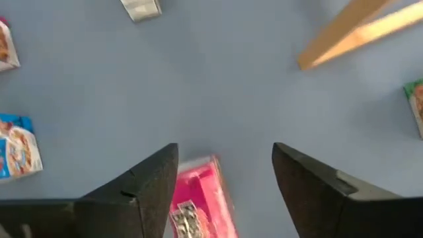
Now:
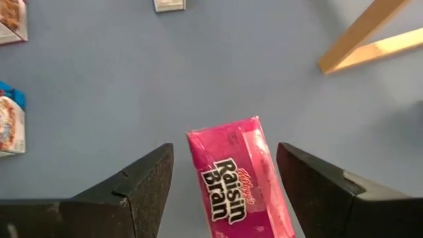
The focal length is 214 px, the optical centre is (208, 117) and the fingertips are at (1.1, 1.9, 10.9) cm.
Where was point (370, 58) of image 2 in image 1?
[350, 48]
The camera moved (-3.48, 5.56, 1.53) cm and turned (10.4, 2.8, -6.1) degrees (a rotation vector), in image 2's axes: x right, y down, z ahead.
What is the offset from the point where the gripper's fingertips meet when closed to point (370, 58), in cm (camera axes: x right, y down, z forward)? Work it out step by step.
Match in image 1: (350, 48)
Lens distortion: small
Without the rotation = (350, 48) rotated by (-10.4, -2.8, 6.1) degrees = (335, 104)
Shift in y = 104 − 58 = 46 px
Pixels from centre = 104 − 117 = -13 px
Depth = (focal length × move down − pixels from centre × move ahead) ÷ shift = (214 × 5.56 − (-13) × 1.53) ÷ 46 = (1189.84 − (-19.89)) ÷ 46 = 1209.73 ÷ 46 = 26.3 cm
Right of the camera ≈ 20.2 cm
Down from the camera ≈ -7.3 cm
Offset = (right, down, depth) − fingertips = (20.2, -7.3, 26.3) − (1.1, 1.9, 10.9) = (19.1, -9.2, 15.4) cm
Between the fingers? no
